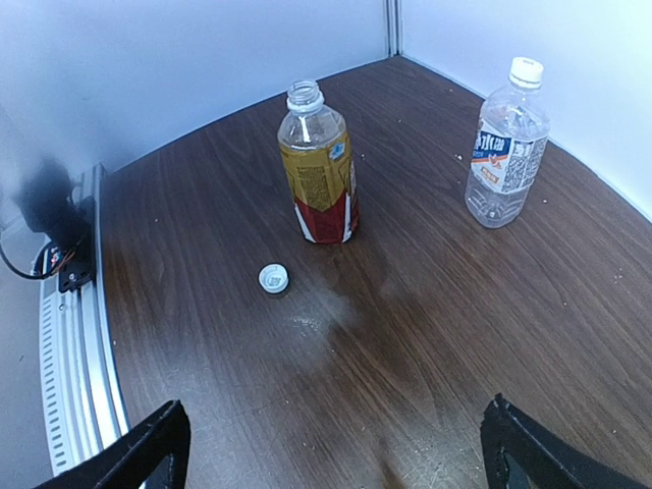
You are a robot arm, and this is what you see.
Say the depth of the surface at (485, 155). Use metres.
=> 0.324 m.
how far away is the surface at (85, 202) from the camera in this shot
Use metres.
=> 0.510 m.
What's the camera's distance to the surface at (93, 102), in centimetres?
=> 50.7 cm.
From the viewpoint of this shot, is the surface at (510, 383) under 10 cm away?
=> No.
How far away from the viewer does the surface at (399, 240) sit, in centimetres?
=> 38.9 cm.
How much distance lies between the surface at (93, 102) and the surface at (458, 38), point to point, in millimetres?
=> 718 mm.
